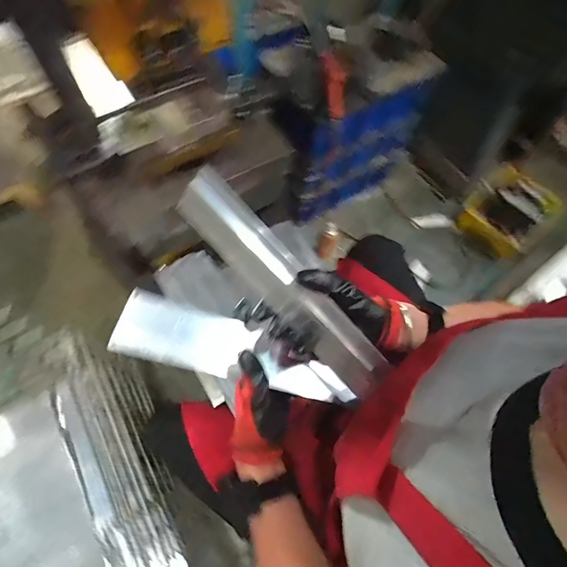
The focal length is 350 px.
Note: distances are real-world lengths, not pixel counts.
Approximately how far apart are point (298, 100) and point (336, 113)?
122 mm

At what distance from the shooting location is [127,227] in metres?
0.66

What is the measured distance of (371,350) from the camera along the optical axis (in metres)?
0.39

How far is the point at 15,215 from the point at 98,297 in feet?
1.15

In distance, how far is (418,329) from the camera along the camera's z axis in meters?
0.41

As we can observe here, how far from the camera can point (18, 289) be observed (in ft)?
3.90

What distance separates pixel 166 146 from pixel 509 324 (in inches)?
23.52

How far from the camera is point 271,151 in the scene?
0.71 m

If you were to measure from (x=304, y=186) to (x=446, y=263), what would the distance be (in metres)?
0.79

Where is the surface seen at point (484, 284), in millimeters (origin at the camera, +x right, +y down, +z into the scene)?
(907, 6, 1601)

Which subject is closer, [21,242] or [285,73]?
[285,73]

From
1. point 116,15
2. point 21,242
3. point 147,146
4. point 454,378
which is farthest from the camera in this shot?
point 21,242

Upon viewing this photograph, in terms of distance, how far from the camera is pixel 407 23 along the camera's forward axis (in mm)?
1038

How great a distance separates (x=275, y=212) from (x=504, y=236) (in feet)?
3.83

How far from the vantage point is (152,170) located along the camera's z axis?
0.67m

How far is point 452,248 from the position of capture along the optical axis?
1.55 meters

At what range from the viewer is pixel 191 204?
0.40m

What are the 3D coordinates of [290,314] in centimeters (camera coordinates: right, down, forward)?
(0.8, 3.6, 40.8)

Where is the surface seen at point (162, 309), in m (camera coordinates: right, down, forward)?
(-0.136, 0.029, 0.397)

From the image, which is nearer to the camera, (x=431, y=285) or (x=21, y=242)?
(x=21, y=242)

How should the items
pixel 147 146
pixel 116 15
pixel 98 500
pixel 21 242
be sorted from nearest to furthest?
pixel 116 15 < pixel 147 146 < pixel 98 500 < pixel 21 242

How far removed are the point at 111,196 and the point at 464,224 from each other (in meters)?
1.37

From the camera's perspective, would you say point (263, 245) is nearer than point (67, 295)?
Yes
